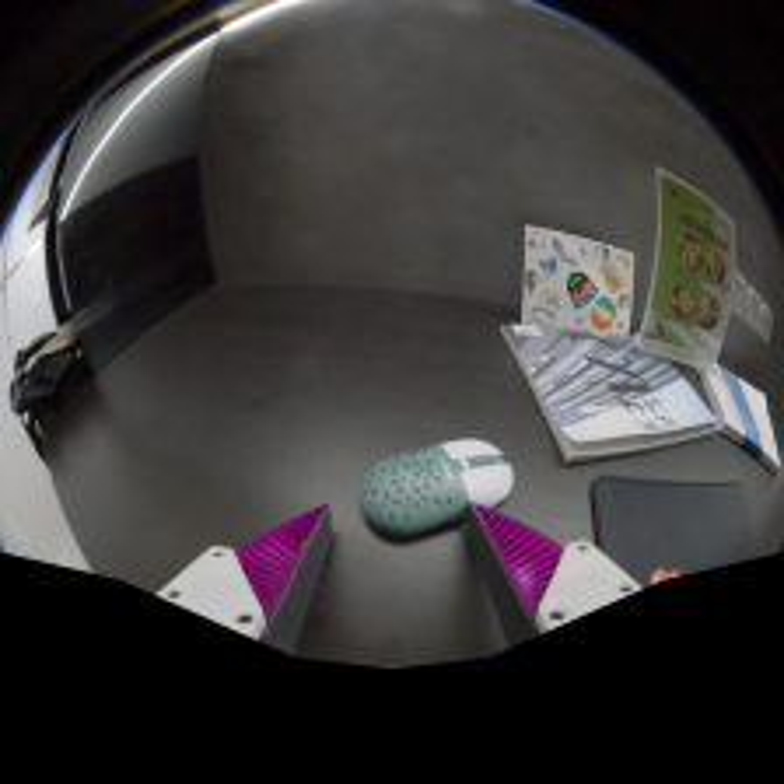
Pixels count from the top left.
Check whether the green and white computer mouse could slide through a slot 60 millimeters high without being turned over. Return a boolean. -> true
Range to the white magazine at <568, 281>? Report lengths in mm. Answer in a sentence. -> From the viewpoint of this photo, the white magazine at <568, 281> is 380 millimeters away.
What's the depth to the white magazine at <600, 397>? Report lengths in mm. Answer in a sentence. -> Measured from the camera, the white magazine at <600, 397> is 273 millimeters away.
